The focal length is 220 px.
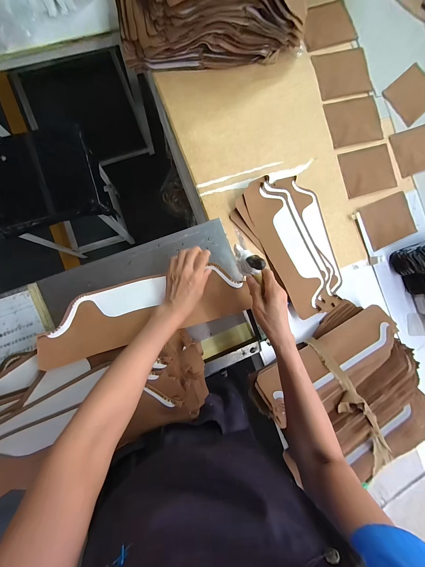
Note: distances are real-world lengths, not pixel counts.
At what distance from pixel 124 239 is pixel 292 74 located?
3.176 feet

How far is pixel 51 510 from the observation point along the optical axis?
196 mm

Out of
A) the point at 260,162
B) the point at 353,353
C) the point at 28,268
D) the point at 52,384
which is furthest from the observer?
the point at 28,268

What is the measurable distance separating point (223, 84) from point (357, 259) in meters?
0.68

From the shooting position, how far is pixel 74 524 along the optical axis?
19.5 cm

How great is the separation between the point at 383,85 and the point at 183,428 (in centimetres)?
119.7

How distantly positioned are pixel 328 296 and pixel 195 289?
448 millimetres

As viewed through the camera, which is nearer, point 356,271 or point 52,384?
point 52,384

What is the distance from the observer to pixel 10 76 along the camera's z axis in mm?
1257

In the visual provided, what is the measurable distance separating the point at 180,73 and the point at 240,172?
34.7cm

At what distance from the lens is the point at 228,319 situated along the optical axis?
0.49m

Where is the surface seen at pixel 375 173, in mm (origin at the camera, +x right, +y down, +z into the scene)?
(543, -366, 718)

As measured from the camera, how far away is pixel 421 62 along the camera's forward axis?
0.78 meters

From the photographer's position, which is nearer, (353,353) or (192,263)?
(192,263)

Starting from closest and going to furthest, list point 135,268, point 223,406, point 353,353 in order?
point 135,268, point 223,406, point 353,353

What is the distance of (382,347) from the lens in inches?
23.50

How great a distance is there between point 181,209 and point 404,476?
1.23m

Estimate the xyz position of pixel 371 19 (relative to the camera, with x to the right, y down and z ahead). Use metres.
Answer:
(0.556, -0.918, 0.750)

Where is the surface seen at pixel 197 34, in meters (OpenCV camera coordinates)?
(-0.038, -0.654, 0.564)

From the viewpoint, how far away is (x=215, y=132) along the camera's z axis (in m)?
0.64

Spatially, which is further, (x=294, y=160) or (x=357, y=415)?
(x=294, y=160)

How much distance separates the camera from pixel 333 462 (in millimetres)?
323

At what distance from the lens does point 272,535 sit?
19.9 centimetres
